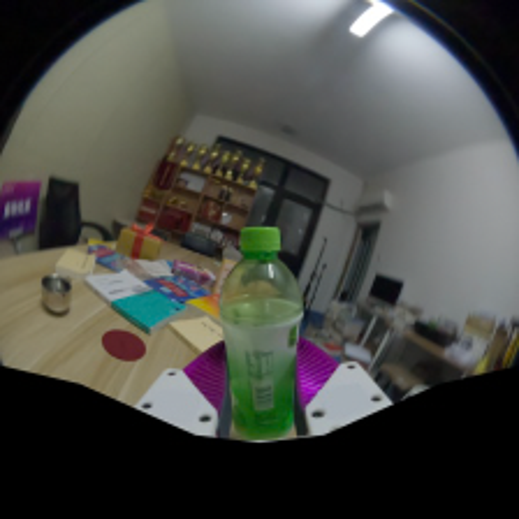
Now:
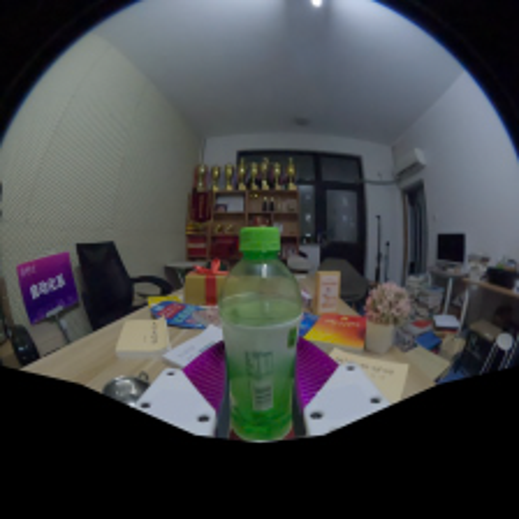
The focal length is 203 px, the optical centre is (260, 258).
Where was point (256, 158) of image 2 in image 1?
[231, 148]
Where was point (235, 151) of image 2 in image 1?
[215, 135]
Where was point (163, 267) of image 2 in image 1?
[112, 221]
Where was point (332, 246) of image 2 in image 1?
hidden
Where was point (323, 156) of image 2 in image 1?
[294, 167]
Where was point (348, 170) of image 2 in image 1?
[313, 188]
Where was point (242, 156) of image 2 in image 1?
[220, 141]
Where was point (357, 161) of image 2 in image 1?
[325, 183]
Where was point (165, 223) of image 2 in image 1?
[127, 180]
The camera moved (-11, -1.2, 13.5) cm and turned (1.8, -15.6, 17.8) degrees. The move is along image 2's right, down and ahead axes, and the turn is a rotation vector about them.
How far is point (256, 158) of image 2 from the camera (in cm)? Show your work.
Match in image 1: (231, 148)
Lens distortion: too large to triangulate
Depth ≈ 332.9 cm
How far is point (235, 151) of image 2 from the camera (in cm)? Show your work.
Match in image 1: (215, 135)
Lens distortion: too large to triangulate
Depth ≈ 334.3 cm
